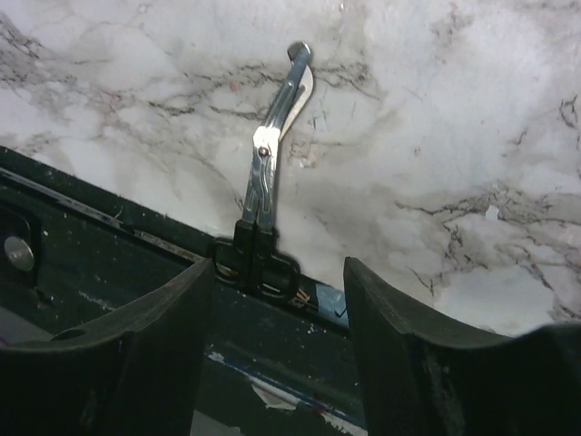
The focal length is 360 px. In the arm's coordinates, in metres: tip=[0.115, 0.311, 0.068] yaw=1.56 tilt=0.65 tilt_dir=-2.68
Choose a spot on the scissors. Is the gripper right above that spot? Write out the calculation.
Scissors: at (249, 262)
Going straight down, the gripper lands at: (315, 226)
Gap right in the picture ≈ -0.041 m
Gap up in the picture ≈ -0.026 m
Picture right, in the arm's axes = (cos(yaw), sin(yaw)) = (cos(1.56), sin(1.56)) = (0.011, 1.000)
Picture up, in the arm's axes = (-sin(yaw), cos(yaw)) = (-1.000, 0.011)
Move = gap right × picture right + gap up × picture up = -0.041 × (0.011, 1.000) + (-0.026) × (-1.000, 0.011) = (0.026, -0.041) m
Target = tip + move = (0.115, 0.311) + (0.026, -0.041) = (0.141, 0.270) m
Length of the move = √(0.026² + (-0.041)²) = 0.049 m
Lined up (within 0.02 m)? 0.049 ≥ 0.02, so no
